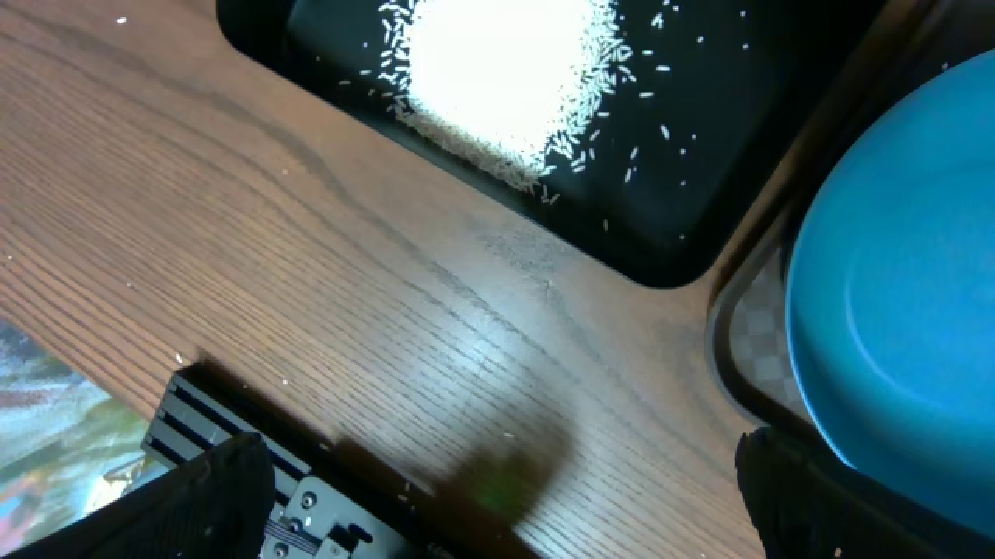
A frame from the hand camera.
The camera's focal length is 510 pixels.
1. After a top-bottom mirror of this image, would the part of the shallow black rectangular tray at pixel (737, 98) sit in the right or left half?
Right.
2. If this photo were printed as a transparency, would the shallow black rectangular tray at pixel (737, 98) appear on the left or right when viewed face-down?
Left.
